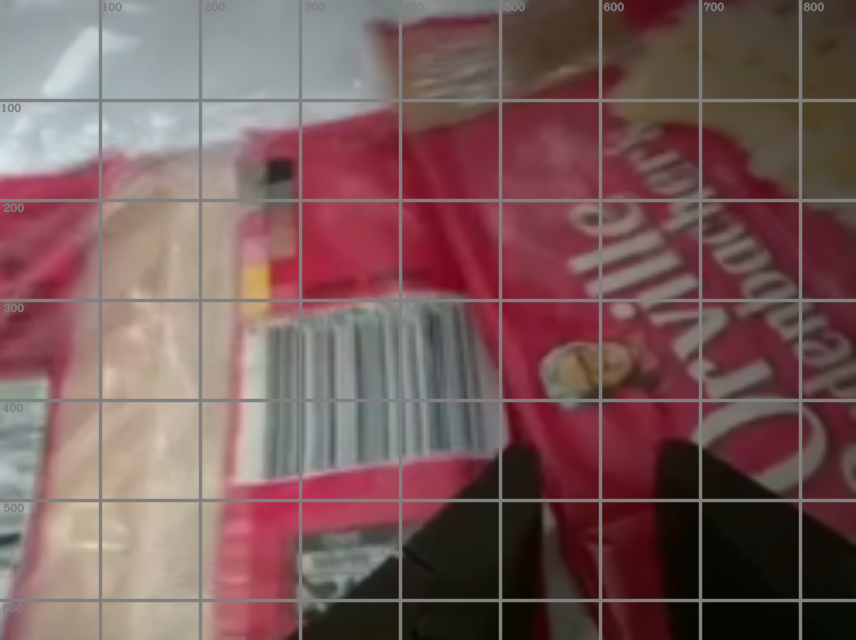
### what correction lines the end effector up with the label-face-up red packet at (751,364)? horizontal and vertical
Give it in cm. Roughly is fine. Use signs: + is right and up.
2, 2

